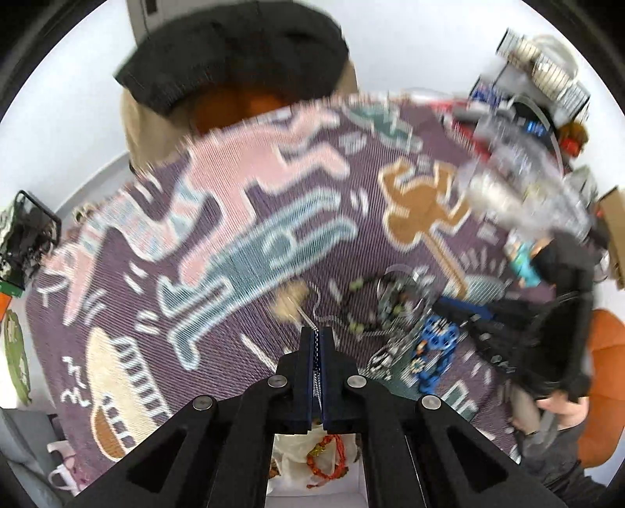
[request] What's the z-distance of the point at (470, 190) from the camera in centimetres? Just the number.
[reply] 26.2
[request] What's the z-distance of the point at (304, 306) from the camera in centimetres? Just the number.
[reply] 22.0
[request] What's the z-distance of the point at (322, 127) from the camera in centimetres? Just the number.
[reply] 28.1
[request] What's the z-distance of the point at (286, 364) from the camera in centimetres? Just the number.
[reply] 9.4
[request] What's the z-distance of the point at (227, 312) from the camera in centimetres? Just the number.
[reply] 21.1
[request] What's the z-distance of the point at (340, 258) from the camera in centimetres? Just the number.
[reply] 23.8
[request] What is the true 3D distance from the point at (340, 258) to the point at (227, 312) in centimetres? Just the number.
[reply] 12.1
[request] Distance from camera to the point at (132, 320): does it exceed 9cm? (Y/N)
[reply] Y
